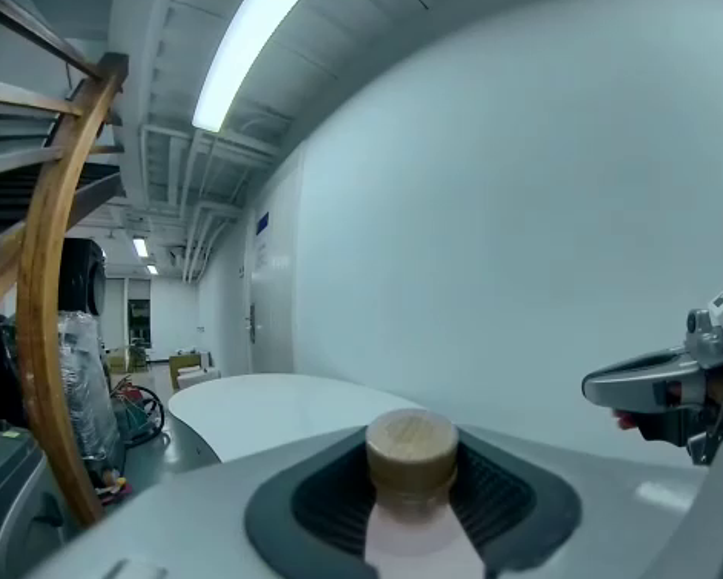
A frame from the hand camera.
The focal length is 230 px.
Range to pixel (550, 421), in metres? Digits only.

0.365

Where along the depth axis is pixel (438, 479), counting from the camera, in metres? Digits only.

0.067

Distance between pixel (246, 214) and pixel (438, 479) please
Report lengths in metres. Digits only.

2.474

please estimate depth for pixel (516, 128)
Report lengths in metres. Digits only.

0.462

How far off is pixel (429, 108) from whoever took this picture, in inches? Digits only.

26.5

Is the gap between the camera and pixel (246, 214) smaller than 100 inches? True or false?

True.

